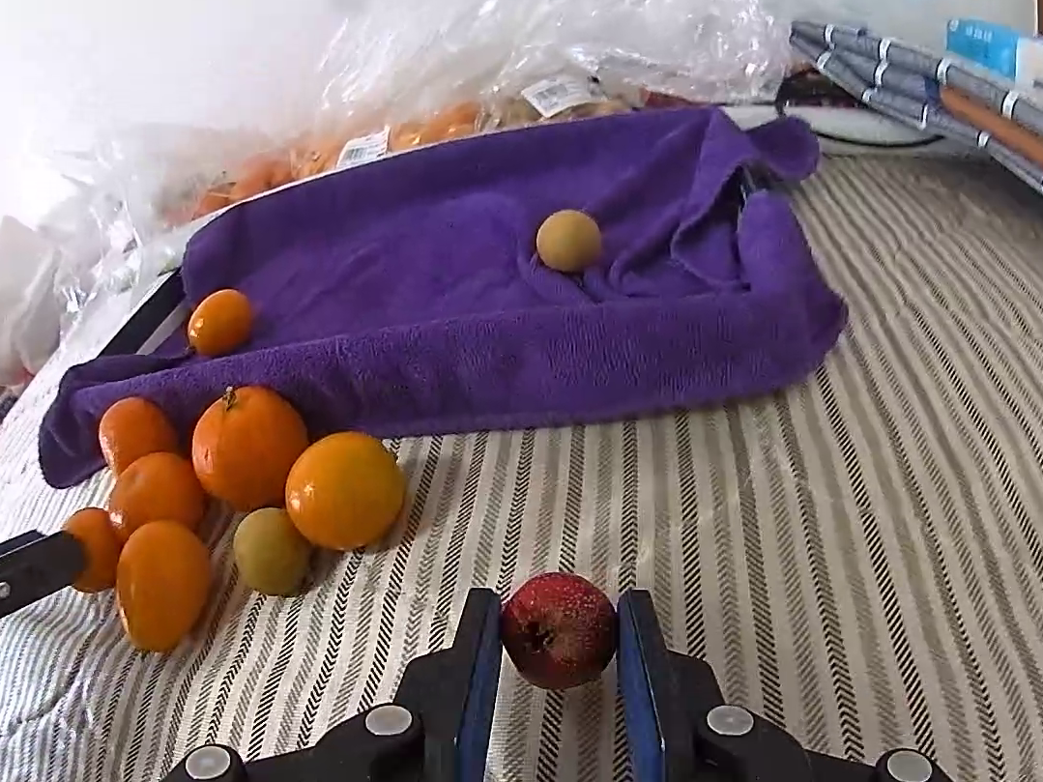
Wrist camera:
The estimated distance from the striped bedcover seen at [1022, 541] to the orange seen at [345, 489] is 0.183 m.
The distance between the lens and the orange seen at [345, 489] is 0.152 m.
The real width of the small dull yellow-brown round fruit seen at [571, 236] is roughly 0.026 m.
